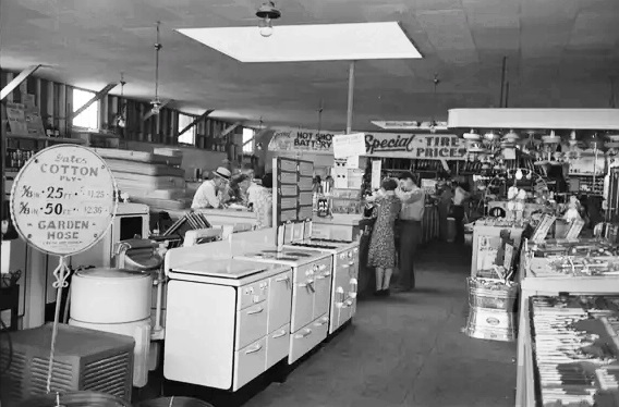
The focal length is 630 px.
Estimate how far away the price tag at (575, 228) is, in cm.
606.8
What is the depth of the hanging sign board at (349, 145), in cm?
702.3
